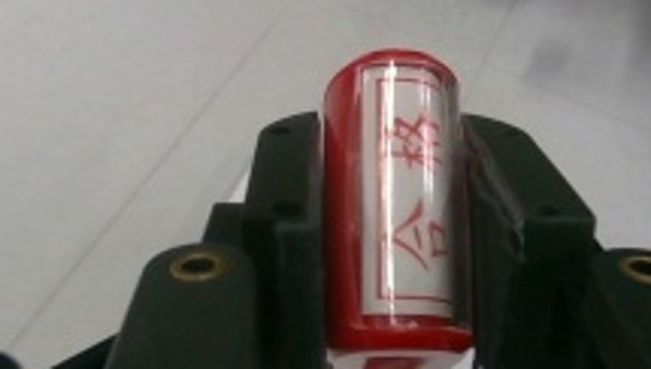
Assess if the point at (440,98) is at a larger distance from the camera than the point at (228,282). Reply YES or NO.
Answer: YES
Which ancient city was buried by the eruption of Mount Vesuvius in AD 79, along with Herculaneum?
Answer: Pompeii
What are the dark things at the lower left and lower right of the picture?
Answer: They are parts of the dark gripper, with brass-coloured rings set into them.
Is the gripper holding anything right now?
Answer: Yes, it has a red cylinder with a white label and red Chinese characters between its jaws.
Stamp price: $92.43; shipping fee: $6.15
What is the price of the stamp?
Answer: $92.43
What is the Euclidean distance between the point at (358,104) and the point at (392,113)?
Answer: 0.6 centimetres
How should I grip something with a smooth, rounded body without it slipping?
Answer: Hold it evenly from both sides with gentle, steady pressure so it doesn't roll or slip out.
